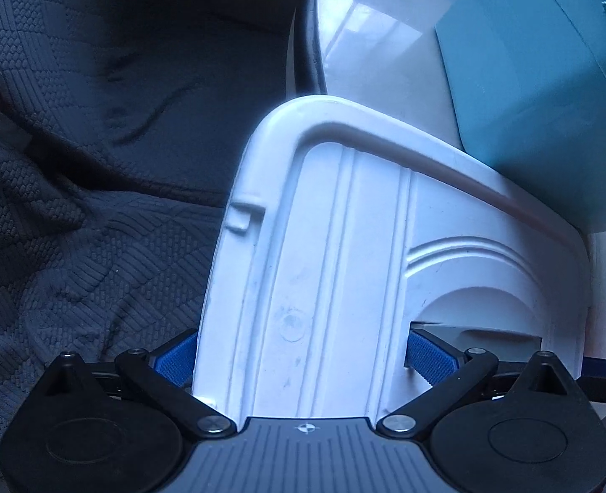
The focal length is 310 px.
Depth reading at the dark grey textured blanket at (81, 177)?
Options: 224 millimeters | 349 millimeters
349 millimeters
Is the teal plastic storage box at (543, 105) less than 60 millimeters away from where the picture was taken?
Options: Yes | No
No
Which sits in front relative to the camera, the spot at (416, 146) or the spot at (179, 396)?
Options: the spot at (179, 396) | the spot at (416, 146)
the spot at (179, 396)
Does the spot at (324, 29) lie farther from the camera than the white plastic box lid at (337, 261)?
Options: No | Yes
Yes
